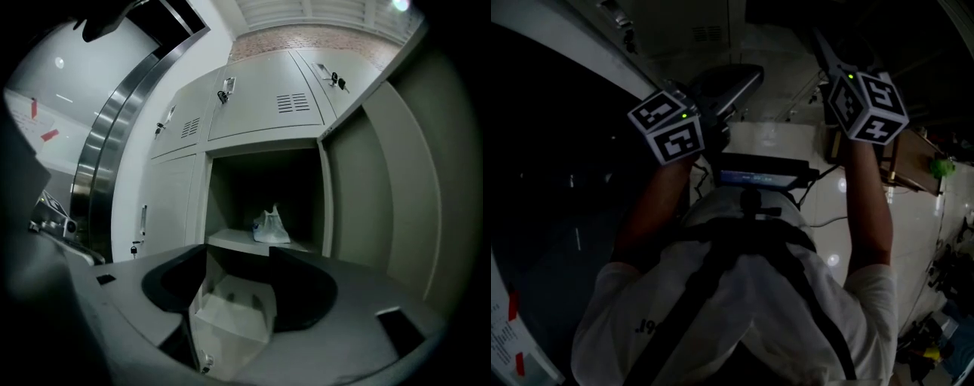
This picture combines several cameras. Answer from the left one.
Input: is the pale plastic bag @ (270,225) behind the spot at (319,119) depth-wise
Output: yes
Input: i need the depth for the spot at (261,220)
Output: approx. 35.5 centimeters
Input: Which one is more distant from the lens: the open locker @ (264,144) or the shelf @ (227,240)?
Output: the shelf
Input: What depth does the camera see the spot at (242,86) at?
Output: approx. 26.6 centimeters
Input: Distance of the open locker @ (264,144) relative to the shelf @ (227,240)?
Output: approx. 23.0 centimeters
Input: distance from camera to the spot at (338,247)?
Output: approx. 12.8 centimeters
